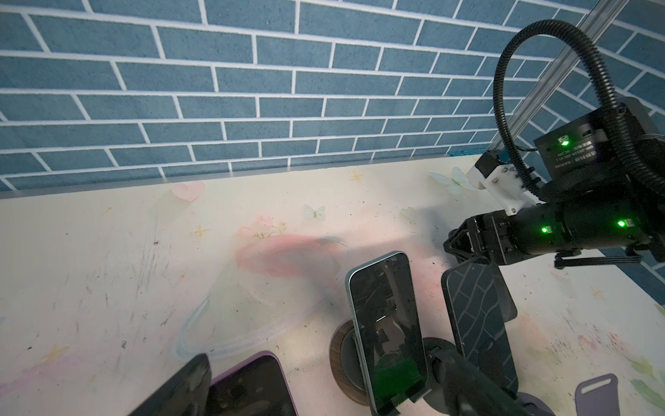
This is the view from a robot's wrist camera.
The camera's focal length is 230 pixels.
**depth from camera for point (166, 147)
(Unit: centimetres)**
Approximately 42.0cm.

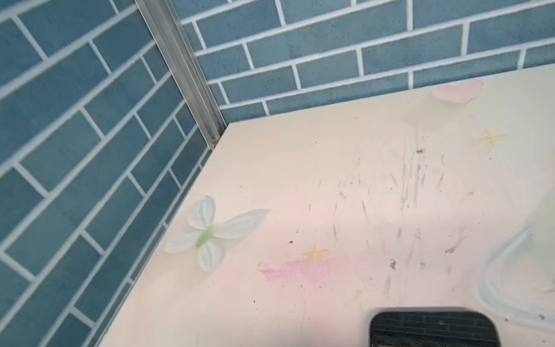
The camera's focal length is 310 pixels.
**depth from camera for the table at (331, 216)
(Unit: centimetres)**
Approximately 29.6cm.

